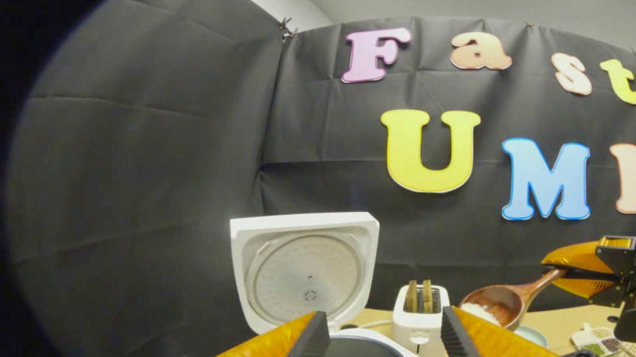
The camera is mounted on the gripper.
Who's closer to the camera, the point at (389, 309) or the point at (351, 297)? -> The point at (351, 297) is nearer the lens.
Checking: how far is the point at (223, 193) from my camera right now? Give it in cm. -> Approximately 90.4 centimeters.
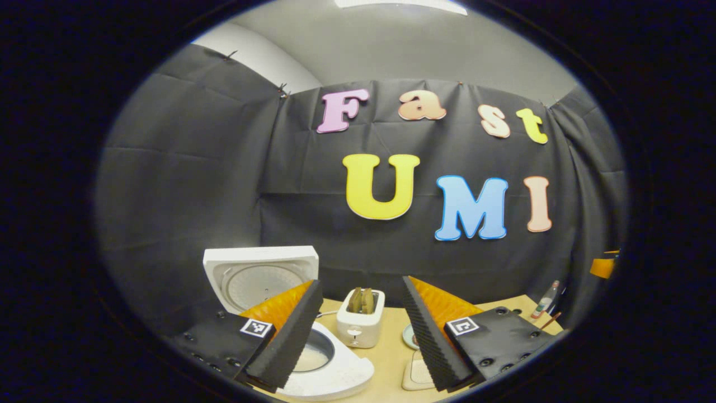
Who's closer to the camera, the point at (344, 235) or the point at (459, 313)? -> The point at (459, 313) is nearer the lens.
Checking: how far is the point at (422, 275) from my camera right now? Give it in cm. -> Approximately 73.4 centimeters.
